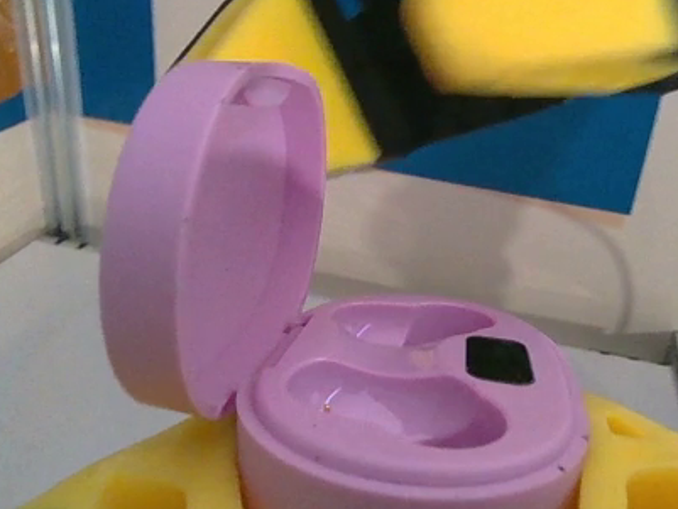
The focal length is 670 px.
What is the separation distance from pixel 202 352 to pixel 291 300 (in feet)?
0.087

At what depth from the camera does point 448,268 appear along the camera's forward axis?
0.744m

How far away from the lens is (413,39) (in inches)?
7.21

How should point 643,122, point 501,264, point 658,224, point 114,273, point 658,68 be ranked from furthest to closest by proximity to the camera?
point 501,264, point 658,224, point 643,122, point 658,68, point 114,273

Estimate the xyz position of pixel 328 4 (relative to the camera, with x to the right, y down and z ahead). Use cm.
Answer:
(-0.3, -7.0, 18.2)

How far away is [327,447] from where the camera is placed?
6.2 cm

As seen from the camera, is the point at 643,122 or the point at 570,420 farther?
the point at 643,122

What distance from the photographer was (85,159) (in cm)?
82.6

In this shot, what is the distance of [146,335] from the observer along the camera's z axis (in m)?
0.064

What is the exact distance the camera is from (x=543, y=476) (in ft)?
0.206

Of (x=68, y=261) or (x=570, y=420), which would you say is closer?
(x=570, y=420)

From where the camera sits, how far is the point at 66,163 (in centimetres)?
81.5

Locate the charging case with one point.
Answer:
(404,432)

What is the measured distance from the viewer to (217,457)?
75 millimetres

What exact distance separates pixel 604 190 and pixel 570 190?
1.32 inches

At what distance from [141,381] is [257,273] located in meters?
0.028

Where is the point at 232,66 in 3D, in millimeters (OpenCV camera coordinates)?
(-11, -20, 71)

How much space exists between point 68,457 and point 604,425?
20.59 inches
